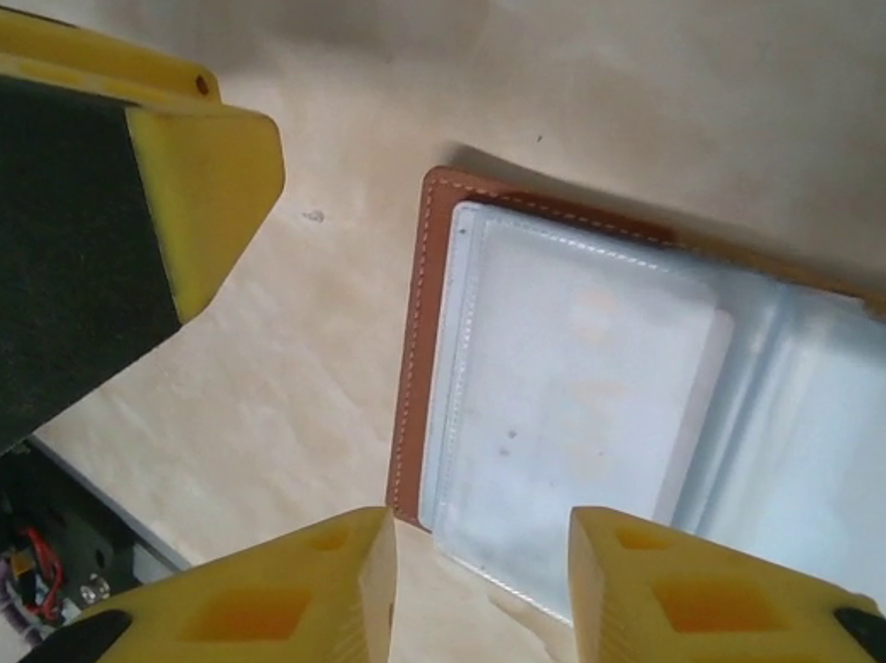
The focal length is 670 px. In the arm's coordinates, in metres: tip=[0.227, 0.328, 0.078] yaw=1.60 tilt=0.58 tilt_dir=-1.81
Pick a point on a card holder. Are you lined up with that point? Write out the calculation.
Card holder: at (614, 364)
Spot straight below the gripper: (629, 385)
Error right in the picture ≈ -0.003 m
Error up in the picture ≈ 0.004 m
Picture right, in the arm's axes = (cos(yaw), sin(yaw)) = (cos(1.60), sin(1.60)) = (-0.029, 1.000)
Picture up, in the arm's axes = (-sin(yaw), cos(yaw)) = (-1.000, -0.029)
Move = error right × picture right + error up × picture up = -0.003 × (-0.029, 1.000) + 0.004 × (-1.000, -0.029) = (-0.004, -0.003) m
Target = tip + move = (0.227, 0.328) + (-0.004, -0.003) = (0.223, 0.325) m
Distance to move = √((-0.004)² + (-0.003)²) = 0.005 m
Lined up (within 0.02 m)? 0.005 < 0.02, so yes
